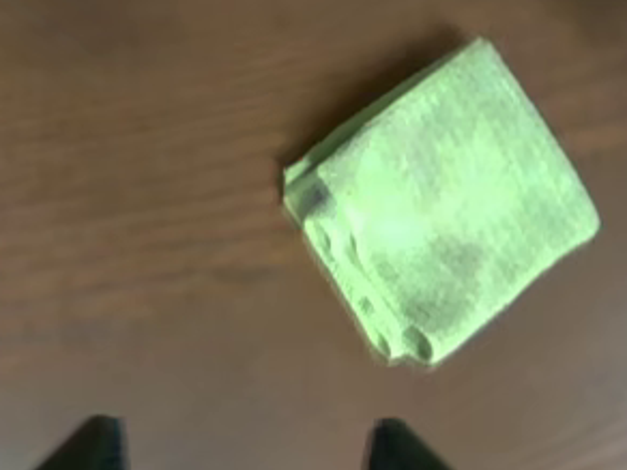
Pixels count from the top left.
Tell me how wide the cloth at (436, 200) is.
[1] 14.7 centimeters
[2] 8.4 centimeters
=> [1] 14.7 centimeters
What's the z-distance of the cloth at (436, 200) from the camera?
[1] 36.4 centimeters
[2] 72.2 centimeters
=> [1] 36.4 centimeters
